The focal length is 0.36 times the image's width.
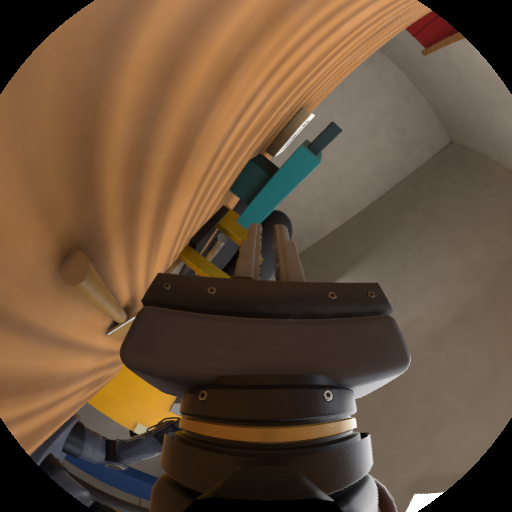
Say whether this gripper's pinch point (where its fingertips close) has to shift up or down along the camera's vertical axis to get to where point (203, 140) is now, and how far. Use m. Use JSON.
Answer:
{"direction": "up", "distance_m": 0.056}

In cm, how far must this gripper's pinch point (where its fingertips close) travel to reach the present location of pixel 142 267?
13.4

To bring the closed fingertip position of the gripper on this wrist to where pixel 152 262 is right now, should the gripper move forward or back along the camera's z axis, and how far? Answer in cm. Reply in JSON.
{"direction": "forward", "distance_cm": 3.1}

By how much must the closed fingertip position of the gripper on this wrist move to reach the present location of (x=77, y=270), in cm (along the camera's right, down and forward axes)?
(-8.2, 2.6, -11.4)

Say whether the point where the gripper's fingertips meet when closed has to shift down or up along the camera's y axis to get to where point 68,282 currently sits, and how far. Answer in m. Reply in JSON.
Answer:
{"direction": "down", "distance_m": 0.030}

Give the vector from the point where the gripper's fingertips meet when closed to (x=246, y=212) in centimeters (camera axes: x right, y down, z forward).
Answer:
(-2.8, -6.4, 18.0)

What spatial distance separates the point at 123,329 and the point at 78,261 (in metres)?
0.19

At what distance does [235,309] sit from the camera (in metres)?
0.07

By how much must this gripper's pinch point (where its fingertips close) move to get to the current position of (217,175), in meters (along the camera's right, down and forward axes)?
(-0.055, -0.074, 0.032)

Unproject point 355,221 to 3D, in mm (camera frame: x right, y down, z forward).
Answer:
(2735, -948, 4442)

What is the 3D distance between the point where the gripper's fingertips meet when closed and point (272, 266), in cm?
116.1

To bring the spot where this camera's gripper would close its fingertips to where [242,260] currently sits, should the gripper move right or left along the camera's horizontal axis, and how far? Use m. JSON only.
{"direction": "left", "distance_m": 0.018}

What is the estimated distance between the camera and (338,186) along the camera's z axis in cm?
431.1

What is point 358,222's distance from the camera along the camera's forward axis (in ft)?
14.04

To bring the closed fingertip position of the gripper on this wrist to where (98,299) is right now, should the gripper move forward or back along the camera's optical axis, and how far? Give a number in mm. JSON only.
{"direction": "back", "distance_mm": 93}

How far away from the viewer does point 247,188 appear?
0.32m

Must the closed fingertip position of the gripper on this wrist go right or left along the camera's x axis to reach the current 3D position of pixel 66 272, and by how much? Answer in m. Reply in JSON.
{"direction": "left", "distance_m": 0.086}

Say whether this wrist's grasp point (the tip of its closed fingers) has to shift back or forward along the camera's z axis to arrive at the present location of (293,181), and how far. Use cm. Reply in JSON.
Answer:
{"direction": "forward", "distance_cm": 10.6}
